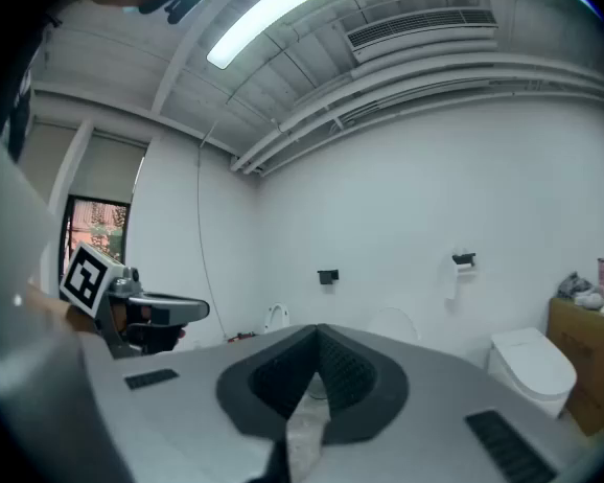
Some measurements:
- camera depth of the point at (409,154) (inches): 44.7
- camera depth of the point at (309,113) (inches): 51.3
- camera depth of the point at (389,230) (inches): 47.8
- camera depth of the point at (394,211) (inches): 47.2
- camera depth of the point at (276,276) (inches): 78.7
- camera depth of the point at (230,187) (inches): 83.2
